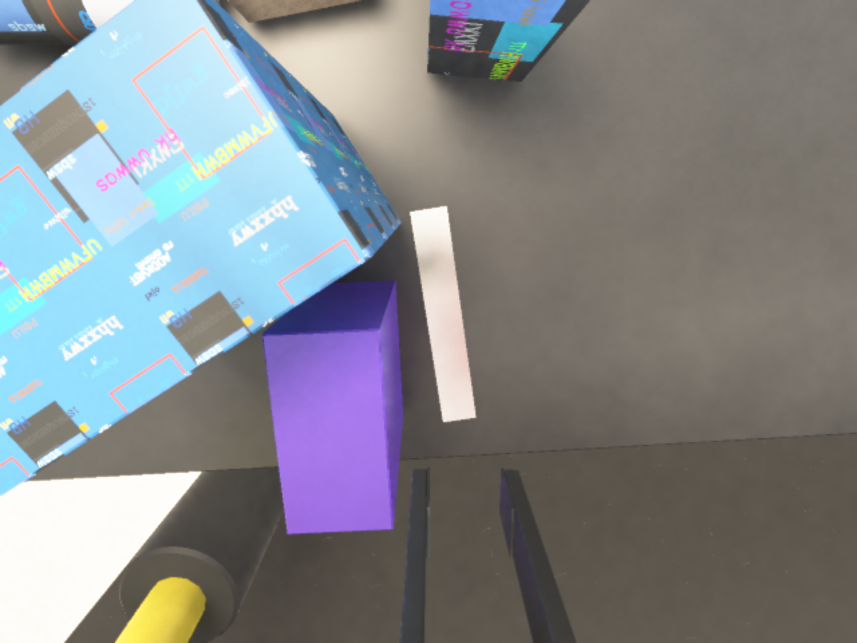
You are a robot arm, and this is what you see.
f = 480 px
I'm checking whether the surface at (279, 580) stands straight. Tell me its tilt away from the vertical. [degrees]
0 degrees.
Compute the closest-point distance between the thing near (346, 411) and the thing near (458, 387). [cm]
1.7 centimetres.
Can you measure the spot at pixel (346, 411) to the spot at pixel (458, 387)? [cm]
14.2 centimetres.
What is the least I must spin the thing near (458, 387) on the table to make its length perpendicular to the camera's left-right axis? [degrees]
6 degrees.
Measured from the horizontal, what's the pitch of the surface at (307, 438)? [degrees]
0 degrees.
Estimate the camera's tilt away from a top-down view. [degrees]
14 degrees.
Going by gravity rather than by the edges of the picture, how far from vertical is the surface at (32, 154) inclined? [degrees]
90 degrees.
